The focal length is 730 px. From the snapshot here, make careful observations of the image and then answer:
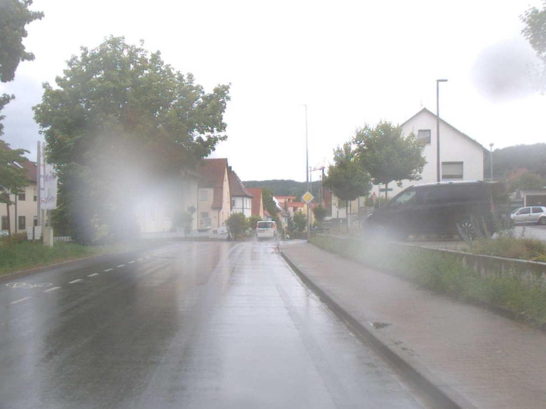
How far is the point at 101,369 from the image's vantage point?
24.0 feet

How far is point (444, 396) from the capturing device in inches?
248

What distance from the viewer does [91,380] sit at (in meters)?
6.82

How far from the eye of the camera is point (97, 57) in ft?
129

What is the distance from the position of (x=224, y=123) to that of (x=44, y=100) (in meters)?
10.6

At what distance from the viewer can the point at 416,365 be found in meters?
7.37

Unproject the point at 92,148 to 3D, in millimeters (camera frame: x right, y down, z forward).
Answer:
(-9547, -2863, 38483)

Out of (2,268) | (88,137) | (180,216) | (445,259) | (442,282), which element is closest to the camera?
(442,282)

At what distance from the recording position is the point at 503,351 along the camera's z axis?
7830 millimetres

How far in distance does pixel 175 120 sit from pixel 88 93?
4893 mm

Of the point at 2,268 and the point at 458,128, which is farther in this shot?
the point at 458,128

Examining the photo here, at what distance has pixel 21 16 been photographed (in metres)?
10.5

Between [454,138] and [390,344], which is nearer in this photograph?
[390,344]

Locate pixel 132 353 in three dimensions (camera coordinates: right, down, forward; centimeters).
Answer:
(-158, 159, 818)

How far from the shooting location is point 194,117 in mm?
42784

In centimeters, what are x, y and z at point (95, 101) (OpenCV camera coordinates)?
(-1043, -576, 4271)

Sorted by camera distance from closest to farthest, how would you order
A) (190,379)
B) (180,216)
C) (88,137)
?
1. (190,379)
2. (88,137)
3. (180,216)

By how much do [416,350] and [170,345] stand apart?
2863mm

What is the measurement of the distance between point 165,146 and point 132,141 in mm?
2038

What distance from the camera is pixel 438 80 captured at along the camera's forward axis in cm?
2882

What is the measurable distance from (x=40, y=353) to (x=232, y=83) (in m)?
36.1

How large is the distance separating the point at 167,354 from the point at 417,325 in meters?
3.57

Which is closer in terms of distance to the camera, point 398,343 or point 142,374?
point 142,374
